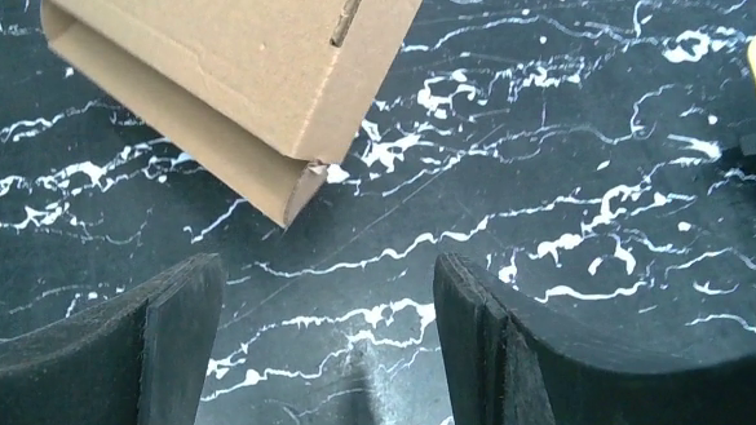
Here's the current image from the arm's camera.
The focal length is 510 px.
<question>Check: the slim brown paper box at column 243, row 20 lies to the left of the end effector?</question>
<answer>yes</answer>
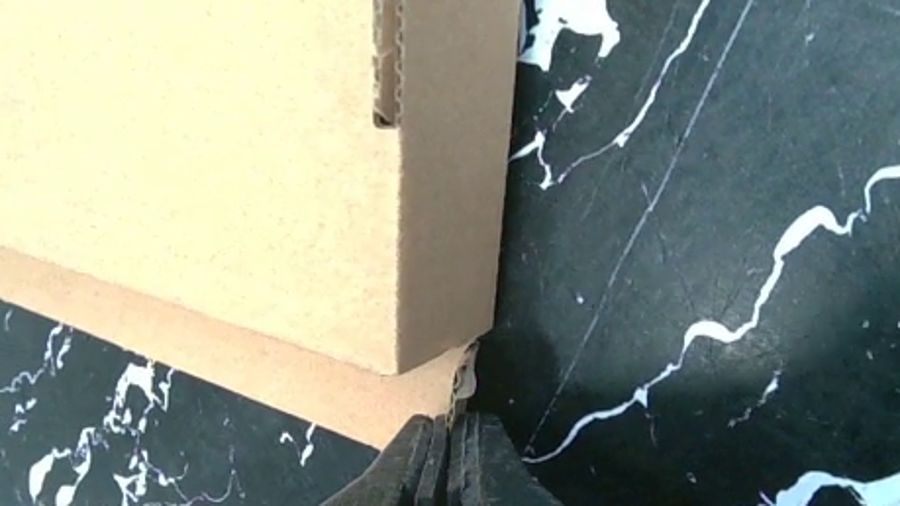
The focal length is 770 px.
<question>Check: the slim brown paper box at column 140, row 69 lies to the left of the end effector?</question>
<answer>yes</answer>
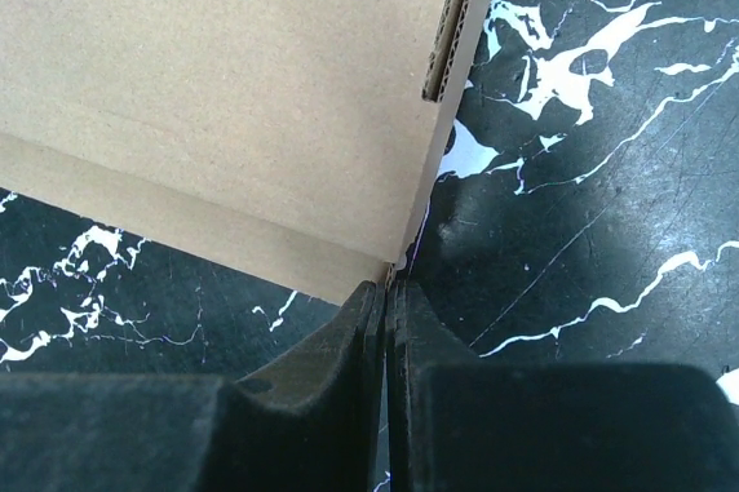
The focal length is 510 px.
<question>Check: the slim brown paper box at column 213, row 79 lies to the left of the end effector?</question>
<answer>yes</answer>
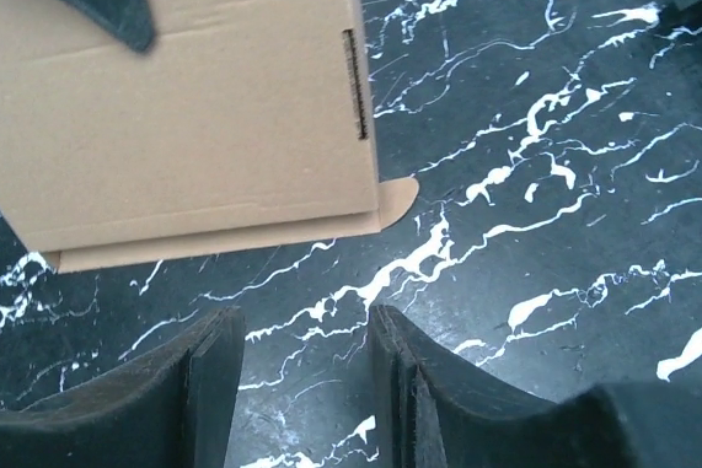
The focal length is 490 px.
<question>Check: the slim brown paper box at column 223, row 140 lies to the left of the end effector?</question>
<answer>yes</answer>
